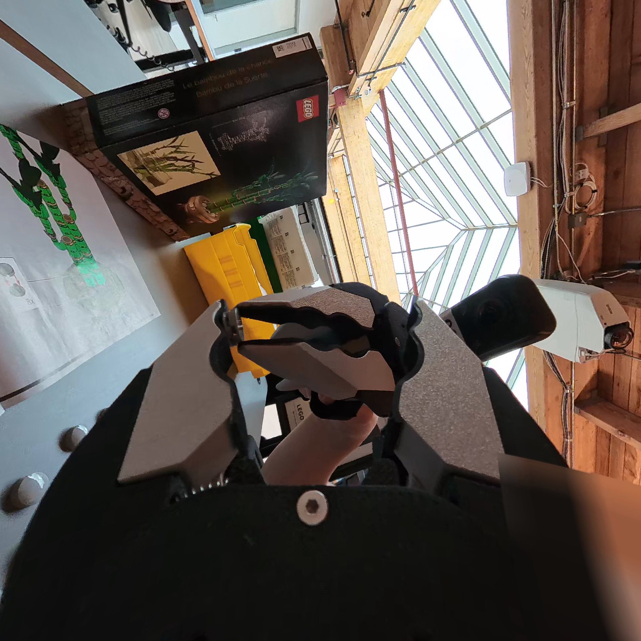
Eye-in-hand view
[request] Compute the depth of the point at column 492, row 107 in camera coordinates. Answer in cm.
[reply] 447.9
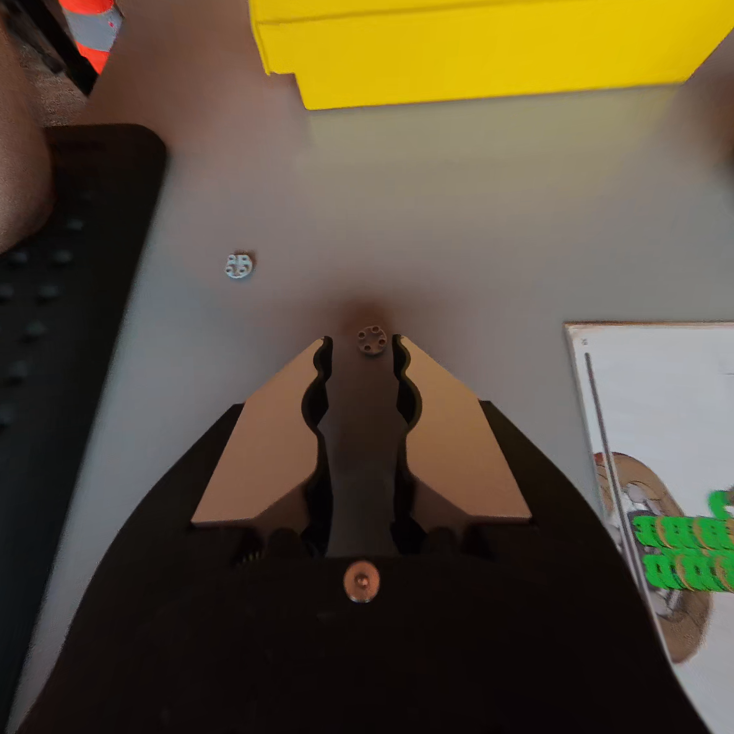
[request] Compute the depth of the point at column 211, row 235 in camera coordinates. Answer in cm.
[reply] 19.1
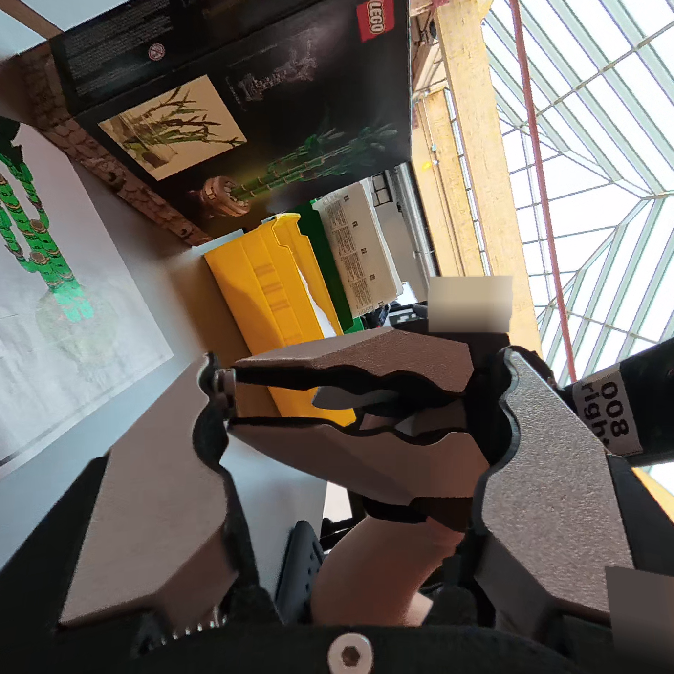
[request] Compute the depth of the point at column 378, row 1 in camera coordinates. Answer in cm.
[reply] 28.5
